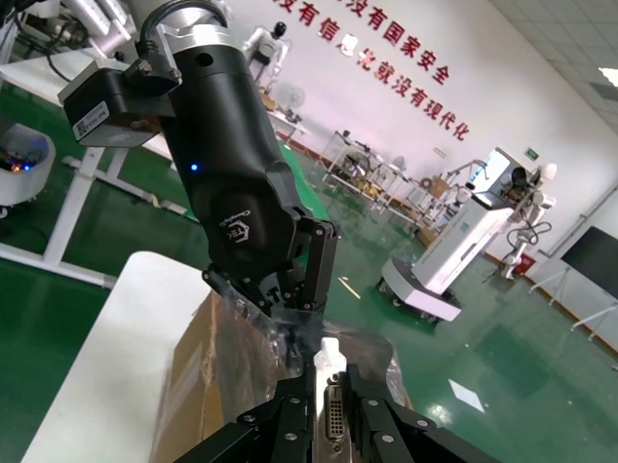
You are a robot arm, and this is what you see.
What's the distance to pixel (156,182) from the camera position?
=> 2.70 metres
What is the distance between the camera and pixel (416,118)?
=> 6.64 metres
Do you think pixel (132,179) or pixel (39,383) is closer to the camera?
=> Pixel (39,383)
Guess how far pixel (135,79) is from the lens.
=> 0.19 metres
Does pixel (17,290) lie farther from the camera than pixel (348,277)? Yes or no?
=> No
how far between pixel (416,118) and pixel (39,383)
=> 6.58 metres
